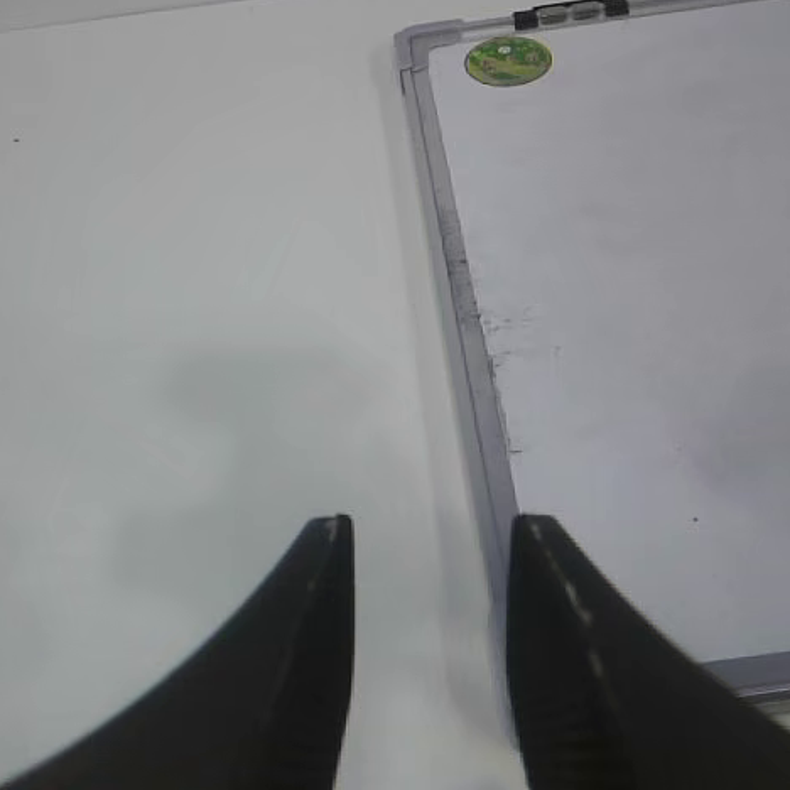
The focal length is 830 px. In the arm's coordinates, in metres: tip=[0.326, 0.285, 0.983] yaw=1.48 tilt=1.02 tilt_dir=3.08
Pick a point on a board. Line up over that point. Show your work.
Board: at (686, 284)
Where the gripper would land: below the picture
Gap right in the picture ~ 0.121 m
Gap up in the picture ~ 0.233 m
Picture right, in the arm's axes = (cos(yaw), sin(yaw)) = (cos(1.48), sin(1.48)) = (0.091, 0.996)
Picture up, in the arm's axes = (-sin(yaw), cos(yaw)) = (-0.996, 0.091)
Move = gap right * picture right + gap up * picture up = 0.121 * (0.091, 0.996) + 0.233 * (-0.996, 0.091) = (-0.221, 0.142) m
New position = tip + move = (0.326, 0.285) + (-0.221, 0.142) = (0.105, 0.427) m
Length of the move = sqrt((-0.221)**2 + 0.142**2) = 0.263 m
Lined up before moving (within 0.02 m)? 0.263 >= 0.02, so no
